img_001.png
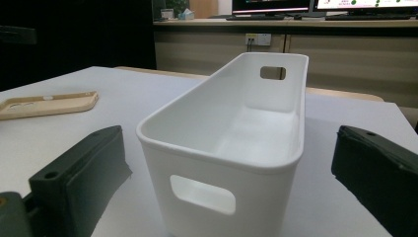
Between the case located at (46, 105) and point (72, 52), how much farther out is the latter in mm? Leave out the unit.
1021
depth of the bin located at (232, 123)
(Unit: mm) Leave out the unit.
321
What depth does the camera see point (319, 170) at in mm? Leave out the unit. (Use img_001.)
239
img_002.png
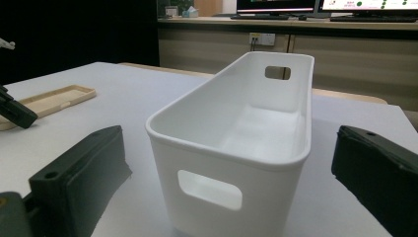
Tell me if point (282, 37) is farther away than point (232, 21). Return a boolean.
True
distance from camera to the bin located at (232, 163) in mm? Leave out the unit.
109
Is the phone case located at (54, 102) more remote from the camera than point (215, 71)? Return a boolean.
False
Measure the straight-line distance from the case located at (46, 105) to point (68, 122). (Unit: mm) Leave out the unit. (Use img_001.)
121
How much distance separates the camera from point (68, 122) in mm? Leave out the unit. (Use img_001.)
353
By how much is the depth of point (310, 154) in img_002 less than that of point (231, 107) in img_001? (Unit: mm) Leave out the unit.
50
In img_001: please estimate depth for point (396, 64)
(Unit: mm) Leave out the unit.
1231
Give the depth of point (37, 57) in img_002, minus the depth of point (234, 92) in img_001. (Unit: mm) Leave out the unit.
911
